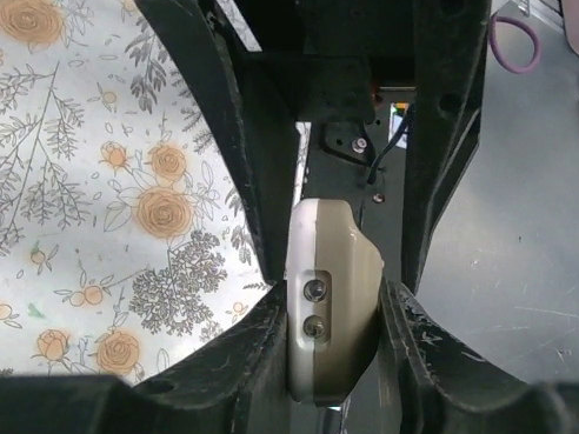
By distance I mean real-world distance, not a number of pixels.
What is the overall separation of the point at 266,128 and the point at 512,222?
45.5 cm

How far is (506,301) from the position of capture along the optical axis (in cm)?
52.3

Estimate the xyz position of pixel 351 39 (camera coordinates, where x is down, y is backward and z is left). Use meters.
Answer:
(-0.061, -0.174, -0.022)

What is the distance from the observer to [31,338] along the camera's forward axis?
336 mm

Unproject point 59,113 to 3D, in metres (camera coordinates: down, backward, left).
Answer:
(-0.074, -0.386, 0.164)

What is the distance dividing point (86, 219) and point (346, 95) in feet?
0.78

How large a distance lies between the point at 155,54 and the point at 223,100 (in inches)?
11.13

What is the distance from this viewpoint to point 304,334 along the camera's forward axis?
0.11 metres

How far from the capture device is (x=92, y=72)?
1.331 ft

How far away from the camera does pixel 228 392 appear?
0.07 m

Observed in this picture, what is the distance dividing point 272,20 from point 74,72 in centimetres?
25.8

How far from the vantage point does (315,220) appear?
112 mm

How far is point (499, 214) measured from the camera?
1.831ft

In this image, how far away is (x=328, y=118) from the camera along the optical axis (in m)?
0.23

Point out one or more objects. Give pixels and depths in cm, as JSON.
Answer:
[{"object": "desk", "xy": [26, 234], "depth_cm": 35.3}]

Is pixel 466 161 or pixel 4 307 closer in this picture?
pixel 466 161

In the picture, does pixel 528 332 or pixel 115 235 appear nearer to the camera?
pixel 115 235

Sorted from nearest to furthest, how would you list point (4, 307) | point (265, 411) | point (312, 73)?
point (265, 411) → point (312, 73) → point (4, 307)
